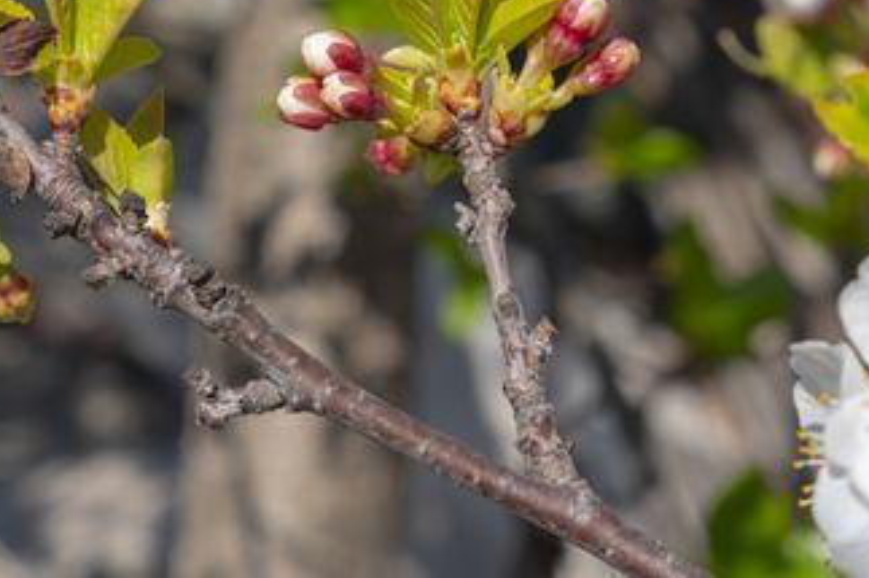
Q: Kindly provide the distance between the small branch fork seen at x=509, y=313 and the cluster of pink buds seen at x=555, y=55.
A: 36 millimeters
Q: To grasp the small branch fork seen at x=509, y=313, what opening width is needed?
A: 7 millimeters
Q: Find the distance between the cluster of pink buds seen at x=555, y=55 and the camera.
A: 313 millimeters
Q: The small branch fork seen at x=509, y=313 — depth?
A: 295 millimeters
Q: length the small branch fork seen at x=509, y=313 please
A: 44 millimeters
